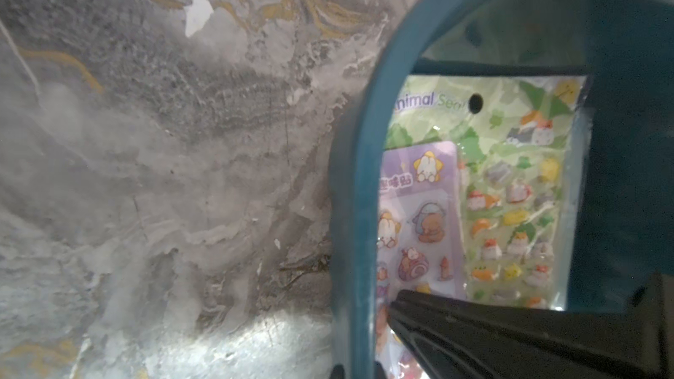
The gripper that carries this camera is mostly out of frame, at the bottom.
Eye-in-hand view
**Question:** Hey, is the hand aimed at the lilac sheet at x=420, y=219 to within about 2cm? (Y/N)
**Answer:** N

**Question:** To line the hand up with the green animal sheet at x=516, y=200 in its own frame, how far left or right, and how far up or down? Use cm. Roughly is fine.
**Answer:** Move the gripper 8cm to the right and 3cm up.

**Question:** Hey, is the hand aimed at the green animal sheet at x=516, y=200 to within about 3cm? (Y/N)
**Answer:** N

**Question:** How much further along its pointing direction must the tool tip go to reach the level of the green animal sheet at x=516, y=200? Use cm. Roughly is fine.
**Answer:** Close to 6cm.

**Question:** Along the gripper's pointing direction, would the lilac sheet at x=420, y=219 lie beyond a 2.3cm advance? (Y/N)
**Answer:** Y

